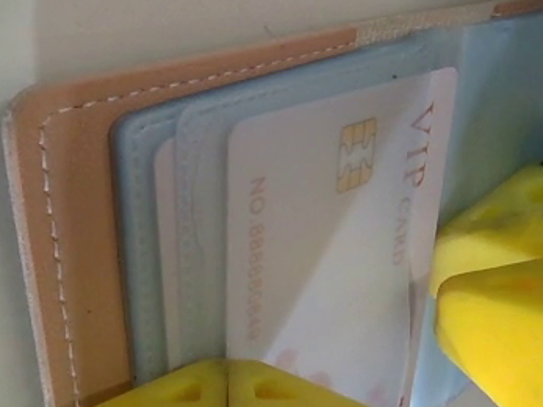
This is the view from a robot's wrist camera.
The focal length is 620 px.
Is the open card holder at <72, 243> nearer the camera than the point at <334, 246>, or is it the reverse?
A: the open card holder at <72, 243>
B: the point at <334, 246>
A
The point at <499, 316> — depth?
A: 0.070 m
B: 0.110 m
B
Report the depth value at the point at <277, 149>.
A: 0.155 m
B: 0.087 m
B
Length of the straight line joining the open card holder at <72, 243> and the point at <499, 316>?
A: 0.075 m
B: 0.041 m
A
What's the distance from my viewpoint to the point at <88, 0>?
A: 0.068 m
B: 0.187 m
C: 0.113 m
A
At what distance from the camera does the point at <176, 398> appear?
A: 0.081 m
B: 0.042 m
A
